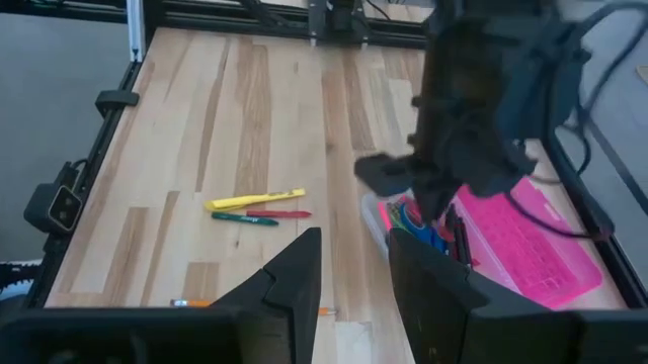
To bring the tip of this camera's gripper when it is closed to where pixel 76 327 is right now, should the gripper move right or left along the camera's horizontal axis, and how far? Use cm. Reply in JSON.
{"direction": "left", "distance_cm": 3.8}

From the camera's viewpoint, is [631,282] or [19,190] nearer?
[631,282]

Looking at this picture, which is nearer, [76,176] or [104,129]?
[76,176]

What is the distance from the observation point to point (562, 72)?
211 mm

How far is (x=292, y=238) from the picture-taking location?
0.436 meters

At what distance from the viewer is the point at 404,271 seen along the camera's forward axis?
9.0cm

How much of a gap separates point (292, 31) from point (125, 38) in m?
0.311

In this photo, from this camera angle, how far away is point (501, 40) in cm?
21.8

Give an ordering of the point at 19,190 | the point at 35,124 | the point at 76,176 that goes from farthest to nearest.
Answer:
the point at 35,124 → the point at 19,190 → the point at 76,176

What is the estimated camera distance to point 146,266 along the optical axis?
1.284ft

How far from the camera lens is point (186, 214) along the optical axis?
435 millimetres

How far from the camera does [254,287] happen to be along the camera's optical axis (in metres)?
0.066

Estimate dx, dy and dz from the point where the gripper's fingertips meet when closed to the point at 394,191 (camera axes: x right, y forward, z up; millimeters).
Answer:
(52, 187, 12)

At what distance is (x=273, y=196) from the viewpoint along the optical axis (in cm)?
46.0

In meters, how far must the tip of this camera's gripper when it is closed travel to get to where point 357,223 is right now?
0.355

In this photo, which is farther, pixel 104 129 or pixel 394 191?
pixel 104 129

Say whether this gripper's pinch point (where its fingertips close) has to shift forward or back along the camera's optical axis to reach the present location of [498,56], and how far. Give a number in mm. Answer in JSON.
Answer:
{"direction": "forward", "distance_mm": 106}

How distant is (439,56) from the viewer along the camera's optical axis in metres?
0.261

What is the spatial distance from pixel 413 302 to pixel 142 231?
418 millimetres

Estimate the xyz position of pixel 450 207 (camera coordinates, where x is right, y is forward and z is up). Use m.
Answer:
(0.171, 0.451, -0.032)

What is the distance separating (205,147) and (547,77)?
1.427 feet

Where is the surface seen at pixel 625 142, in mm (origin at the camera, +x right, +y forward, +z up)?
(1860, 2021, 265)

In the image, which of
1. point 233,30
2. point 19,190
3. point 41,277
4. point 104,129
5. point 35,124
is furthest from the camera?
point 35,124

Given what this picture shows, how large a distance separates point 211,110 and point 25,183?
4.121 ft

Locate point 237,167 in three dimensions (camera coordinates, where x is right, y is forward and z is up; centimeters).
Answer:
(-12.9, 48.6, 2.6)

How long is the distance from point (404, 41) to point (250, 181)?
47.0 cm

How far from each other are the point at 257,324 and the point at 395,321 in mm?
395
